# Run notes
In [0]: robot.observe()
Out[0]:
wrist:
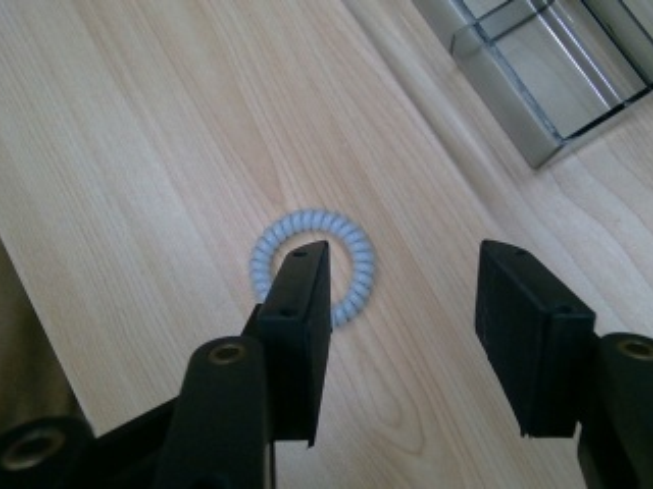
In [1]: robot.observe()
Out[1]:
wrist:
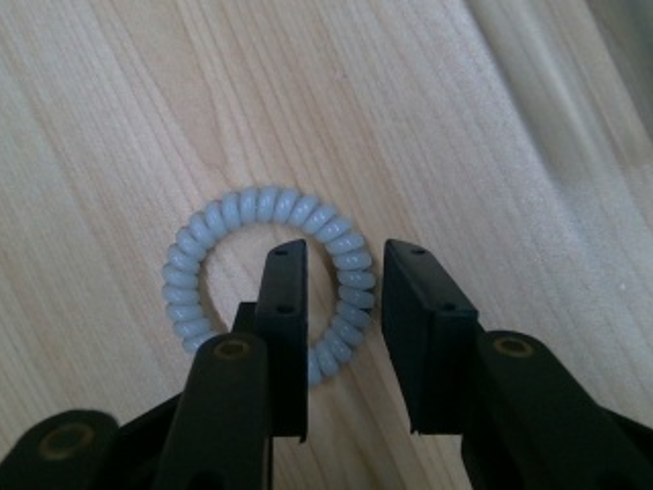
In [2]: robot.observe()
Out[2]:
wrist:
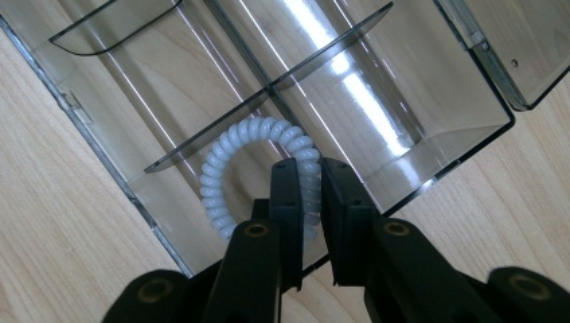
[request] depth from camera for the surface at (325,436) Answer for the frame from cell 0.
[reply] Estimated at 184 mm.
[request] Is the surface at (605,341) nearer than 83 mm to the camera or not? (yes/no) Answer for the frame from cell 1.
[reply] No.
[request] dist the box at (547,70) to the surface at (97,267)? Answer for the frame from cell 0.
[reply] Around 219 mm, point to point.
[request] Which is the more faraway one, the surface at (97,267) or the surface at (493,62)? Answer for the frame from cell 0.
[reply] It's the surface at (97,267).
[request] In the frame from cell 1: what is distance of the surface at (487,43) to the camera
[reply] Depth: 112 mm.
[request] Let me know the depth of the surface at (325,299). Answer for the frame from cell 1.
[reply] Estimated at 116 mm.
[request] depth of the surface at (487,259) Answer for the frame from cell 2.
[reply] Roughly 151 mm.
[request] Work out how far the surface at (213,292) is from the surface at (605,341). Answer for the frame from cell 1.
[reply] About 103 mm apart.
